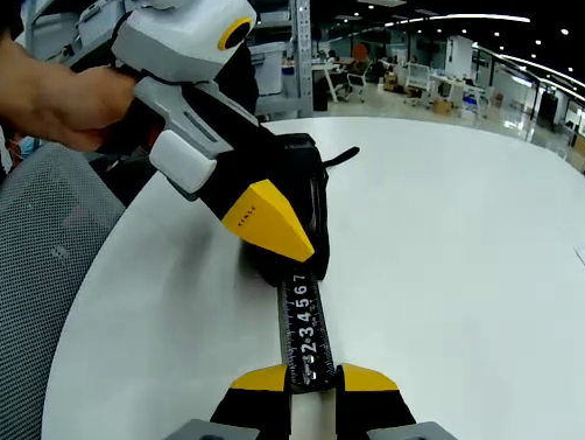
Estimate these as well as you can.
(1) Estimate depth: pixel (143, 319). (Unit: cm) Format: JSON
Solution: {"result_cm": 15.2}
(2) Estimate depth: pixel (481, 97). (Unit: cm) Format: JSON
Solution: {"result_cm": 326.3}
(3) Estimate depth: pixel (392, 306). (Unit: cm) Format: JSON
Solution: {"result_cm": 14.6}
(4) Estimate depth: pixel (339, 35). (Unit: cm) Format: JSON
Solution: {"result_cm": 435.3}
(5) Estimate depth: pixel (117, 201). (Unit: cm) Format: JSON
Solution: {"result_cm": 28.5}
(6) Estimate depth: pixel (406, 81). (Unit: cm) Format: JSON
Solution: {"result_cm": 381.8}
